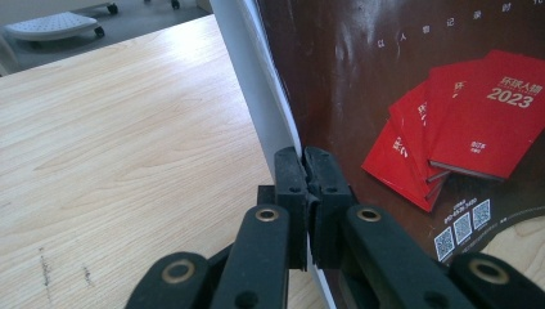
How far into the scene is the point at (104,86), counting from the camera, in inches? Its depth is about 12.3 in.
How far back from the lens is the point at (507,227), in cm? Looks like 19.1 cm.
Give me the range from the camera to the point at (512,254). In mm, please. 184 mm, roughly.
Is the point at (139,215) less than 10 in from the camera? yep
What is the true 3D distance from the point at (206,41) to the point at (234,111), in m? 0.158 m or so.
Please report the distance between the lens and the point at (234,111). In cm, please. That's 28.4 cm.
